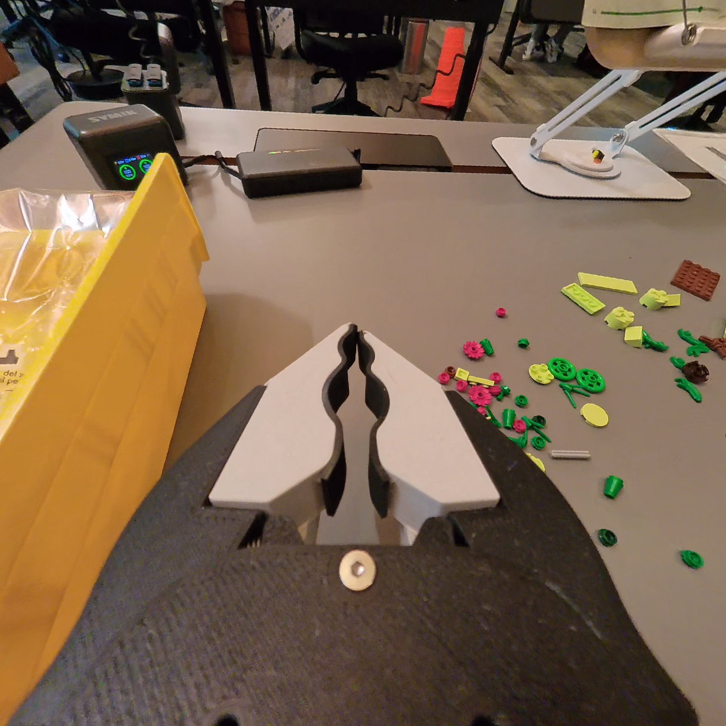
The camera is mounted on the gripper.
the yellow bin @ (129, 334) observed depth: 125 millimetres
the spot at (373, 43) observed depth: 1526 millimetres
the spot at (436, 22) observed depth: 4007 millimetres
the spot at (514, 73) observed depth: 3185 millimetres
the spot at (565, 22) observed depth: 224 millimetres
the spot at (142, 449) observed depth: 140 millimetres
